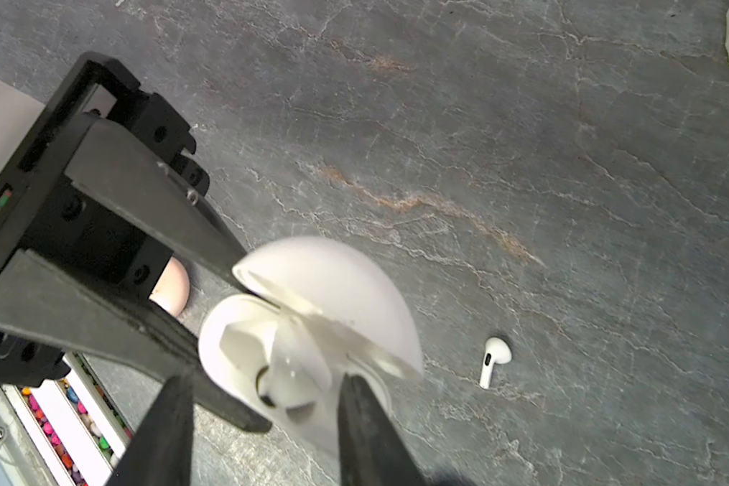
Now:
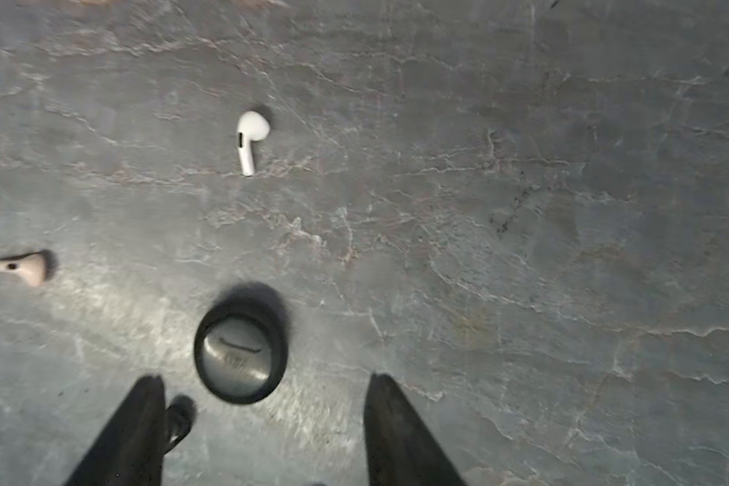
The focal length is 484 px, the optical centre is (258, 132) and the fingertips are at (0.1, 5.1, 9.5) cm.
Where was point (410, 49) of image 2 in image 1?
[645, 341]
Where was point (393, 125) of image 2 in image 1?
[618, 398]
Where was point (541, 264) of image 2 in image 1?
out of view
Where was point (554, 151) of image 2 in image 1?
out of view
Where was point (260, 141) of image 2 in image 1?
[500, 364]
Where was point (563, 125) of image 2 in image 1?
out of view
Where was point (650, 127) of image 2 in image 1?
out of view
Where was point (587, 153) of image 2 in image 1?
out of view
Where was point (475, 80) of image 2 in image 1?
[701, 391]
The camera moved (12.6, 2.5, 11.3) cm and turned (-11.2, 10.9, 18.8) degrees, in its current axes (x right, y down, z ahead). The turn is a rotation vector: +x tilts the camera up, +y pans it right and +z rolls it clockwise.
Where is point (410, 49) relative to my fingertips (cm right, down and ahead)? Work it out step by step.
Same point in image 1: (645, 341)
Lens distortion: small
Corrected for the turn = (645, 341) rotated by (11.2, -10.9, -18.8) degrees = (527, 121)
Shift in x = 527 - 410 = 117 px
Pixels from centre = 527 - 258 = 269 px
Depth = (focal length · move right - pixels from centre · move ahead) / shift = (484 · 12.6 - 269 · 11.3) / 117 = (6098.4 - 3039.7) / 117 = 3058.7 / 117 = 26.1 cm
Right of the camera ≈ 8.2 cm
Down from the camera ≈ -4.1 cm
Offset = (right, down, depth) - fingertips = (8.2, -4.1, 26.1) - (0.1, 5.1, 9.5) = (8.1, -9.2, 16.6) cm
If I closed now, would that point be between the fingertips? no
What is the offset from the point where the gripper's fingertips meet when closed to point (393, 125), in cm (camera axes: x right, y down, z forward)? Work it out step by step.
Same point in image 1: (618, 398)
Lens distortion: small
Corrected for the turn = (618, 398) rotated by (11.2, -10.9, -18.8) degrees = (516, 173)
Shift in x = 516 - 393 = 123 px
Pixels from centre = 516 - 258 = 258 px
Depth = (focal length · move right - pixels from centre · move ahead) / shift = (484 · 12.6 - 258 · 11.3) / 123 = (6098.4 - 2915.4) / 123 = 3183 / 123 = 25.9 cm
Right of the camera = (x - centre x) · depth / focal length = (393 - 258) · 25.9 / 484 = 7.2 cm
Down from the camera = (y - centre y) · depth / focal length = (125 - 132) · 25.9 / 484 = -0.4 cm
Offset = (right, down, depth) - fingertips = (7.2, -0.4, 25.9) - (0.1, 5.1, 9.5) = (7.1, -5.5, 16.4) cm
If I closed now, would that point be between the fingertips? no
